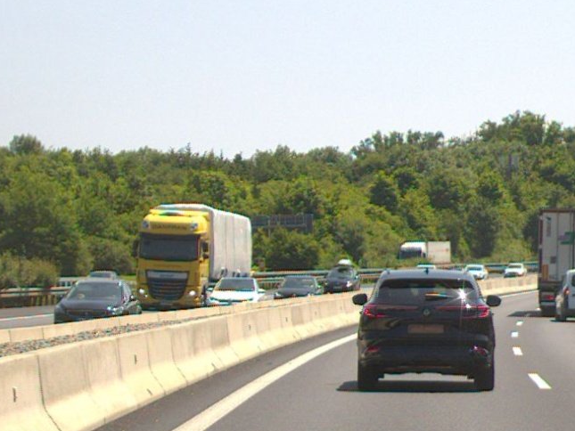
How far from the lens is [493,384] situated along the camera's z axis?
42.2 meters

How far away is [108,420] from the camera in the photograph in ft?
94.1

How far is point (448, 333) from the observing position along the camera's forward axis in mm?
38344

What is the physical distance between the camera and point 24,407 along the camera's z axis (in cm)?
2414

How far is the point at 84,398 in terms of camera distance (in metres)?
27.9
